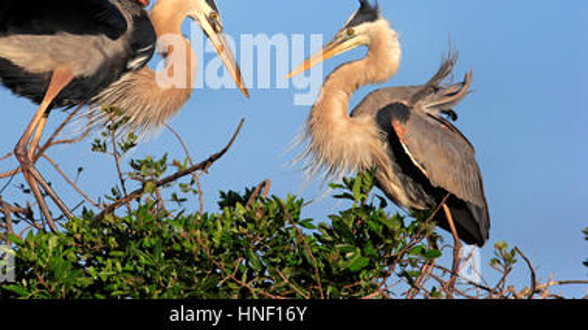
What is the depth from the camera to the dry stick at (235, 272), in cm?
608.6
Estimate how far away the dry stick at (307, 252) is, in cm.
607.2
